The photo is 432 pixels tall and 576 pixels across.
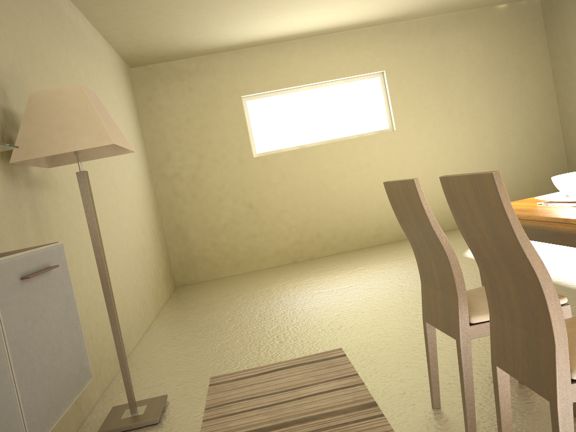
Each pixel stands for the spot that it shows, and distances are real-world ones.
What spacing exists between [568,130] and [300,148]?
3789 millimetres

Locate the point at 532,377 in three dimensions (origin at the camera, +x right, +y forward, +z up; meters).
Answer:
(0.68, 1.43, -0.45)

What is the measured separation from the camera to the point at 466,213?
153cm

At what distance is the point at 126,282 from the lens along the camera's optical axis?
14.4 feet

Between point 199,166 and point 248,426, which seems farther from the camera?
point 199,166

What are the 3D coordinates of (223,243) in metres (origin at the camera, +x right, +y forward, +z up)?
(-0.87, 7.03, -0.38)

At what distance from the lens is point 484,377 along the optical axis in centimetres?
245

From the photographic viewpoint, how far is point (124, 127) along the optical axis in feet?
18.5

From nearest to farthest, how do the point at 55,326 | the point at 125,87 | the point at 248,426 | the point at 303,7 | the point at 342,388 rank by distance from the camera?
the point at 55,326 → the point at 248,426 → the point at 342,388 → the point at 303,7 → the point at 125,87

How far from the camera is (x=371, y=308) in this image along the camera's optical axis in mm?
4067

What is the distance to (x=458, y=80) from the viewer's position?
23.7 ft

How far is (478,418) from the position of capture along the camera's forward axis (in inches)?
82.4

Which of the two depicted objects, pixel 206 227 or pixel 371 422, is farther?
pixel 206 227

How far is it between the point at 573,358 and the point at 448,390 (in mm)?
1096

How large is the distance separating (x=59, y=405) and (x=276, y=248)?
17.8 ft

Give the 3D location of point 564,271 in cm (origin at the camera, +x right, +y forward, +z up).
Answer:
(217, 404, -43)

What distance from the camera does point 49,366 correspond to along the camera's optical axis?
5.58 ft

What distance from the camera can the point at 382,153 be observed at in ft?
23.5

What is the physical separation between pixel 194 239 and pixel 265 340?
11.4ft

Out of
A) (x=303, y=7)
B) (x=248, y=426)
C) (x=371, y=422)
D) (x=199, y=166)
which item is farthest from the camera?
(x=199, y=166)

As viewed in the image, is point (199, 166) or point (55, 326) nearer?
point (55, 326)

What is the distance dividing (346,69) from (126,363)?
5.40 metres

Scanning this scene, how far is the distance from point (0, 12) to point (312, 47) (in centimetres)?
473
